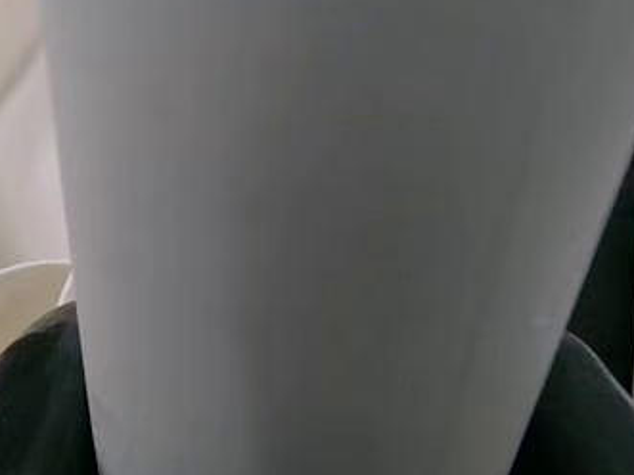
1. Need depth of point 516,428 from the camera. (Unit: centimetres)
6.1 cm.
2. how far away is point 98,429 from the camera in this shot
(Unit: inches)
2.4 in.
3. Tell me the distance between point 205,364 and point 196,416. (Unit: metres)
0.004 m.
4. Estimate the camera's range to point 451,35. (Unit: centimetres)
5.2 cm.
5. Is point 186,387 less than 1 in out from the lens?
No.
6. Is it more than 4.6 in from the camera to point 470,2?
No.
